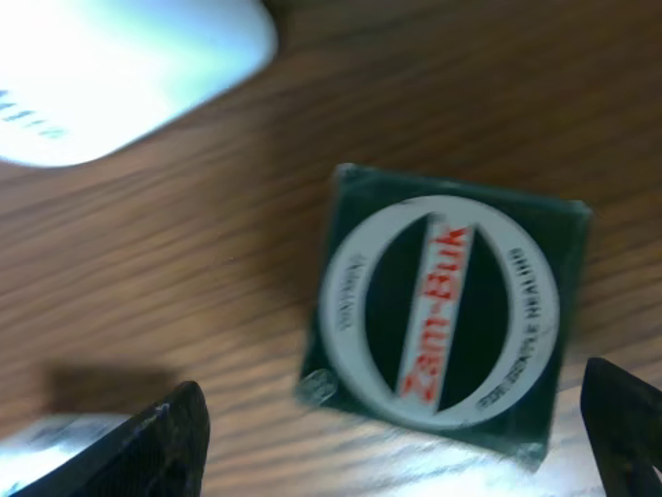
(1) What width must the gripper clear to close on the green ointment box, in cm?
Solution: 5.8
